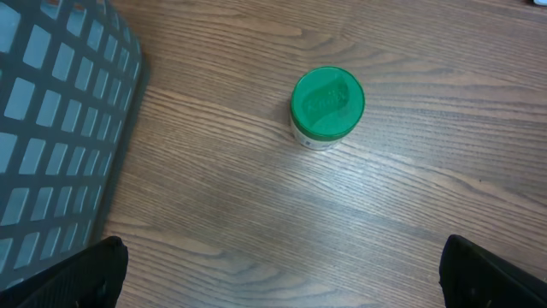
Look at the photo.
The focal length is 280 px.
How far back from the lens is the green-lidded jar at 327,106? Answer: 0.24 m.
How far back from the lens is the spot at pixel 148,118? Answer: 0.34 m.
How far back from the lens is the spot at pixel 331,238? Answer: 0.31 m.
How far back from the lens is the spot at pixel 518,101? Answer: 0.32 m.
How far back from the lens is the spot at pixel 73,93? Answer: 0.22 m.
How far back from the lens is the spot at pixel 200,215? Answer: 0.33 m.
